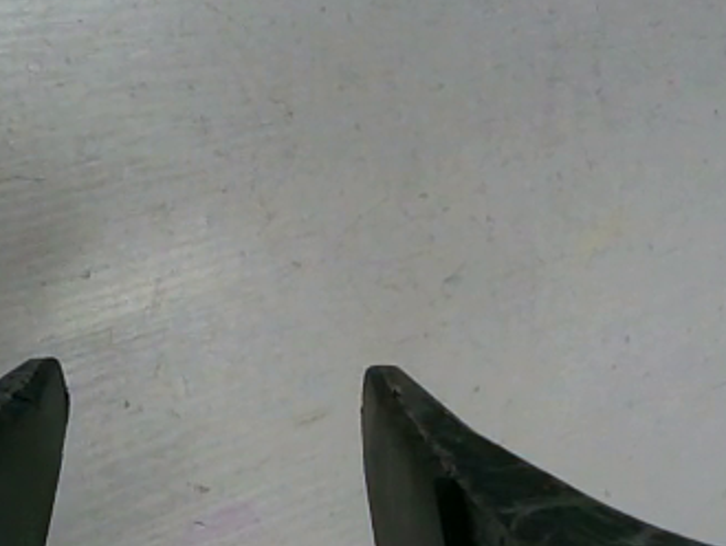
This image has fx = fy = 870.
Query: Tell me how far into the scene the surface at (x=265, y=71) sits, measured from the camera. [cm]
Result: 21.1 cm
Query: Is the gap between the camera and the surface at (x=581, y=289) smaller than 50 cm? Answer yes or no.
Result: yes
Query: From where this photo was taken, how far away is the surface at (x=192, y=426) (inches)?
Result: 8.5 in
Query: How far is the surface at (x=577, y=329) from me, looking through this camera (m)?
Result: 0.300 m
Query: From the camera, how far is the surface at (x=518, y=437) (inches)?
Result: 11.5 in
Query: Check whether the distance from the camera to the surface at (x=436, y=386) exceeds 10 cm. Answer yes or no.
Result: yes
